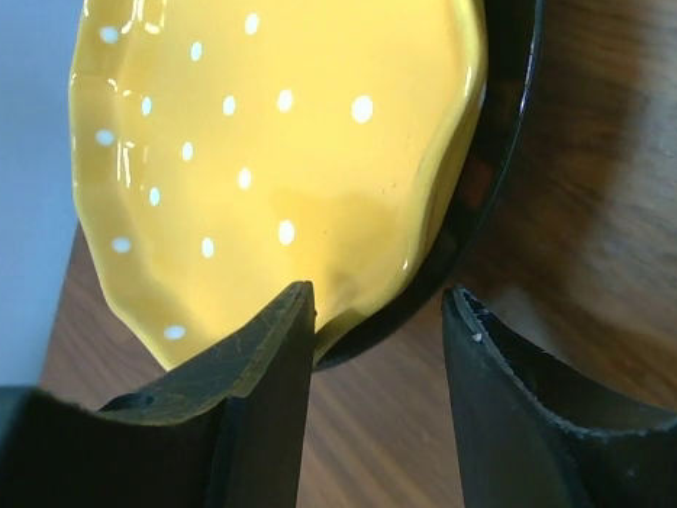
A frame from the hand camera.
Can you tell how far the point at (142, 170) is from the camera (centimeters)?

The camera is 23.6 cm from the point at (142, 170).

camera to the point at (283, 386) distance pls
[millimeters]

I'd say 100 mm.

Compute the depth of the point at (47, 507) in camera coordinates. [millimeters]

Roughly 39 mm.

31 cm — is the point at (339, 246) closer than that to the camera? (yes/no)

yes

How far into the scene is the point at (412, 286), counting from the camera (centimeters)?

It's 14.6 cm away.

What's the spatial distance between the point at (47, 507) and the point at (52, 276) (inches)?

Roughly 18.0 in.

